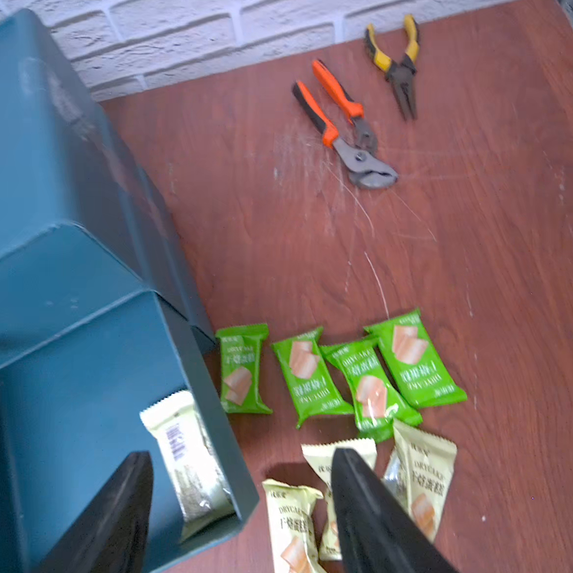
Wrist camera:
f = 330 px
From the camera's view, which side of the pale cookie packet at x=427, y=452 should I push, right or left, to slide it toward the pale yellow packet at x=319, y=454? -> right
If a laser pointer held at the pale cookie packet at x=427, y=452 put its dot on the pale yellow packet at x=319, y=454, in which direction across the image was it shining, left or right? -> left
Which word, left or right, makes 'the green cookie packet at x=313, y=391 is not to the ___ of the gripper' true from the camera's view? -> left
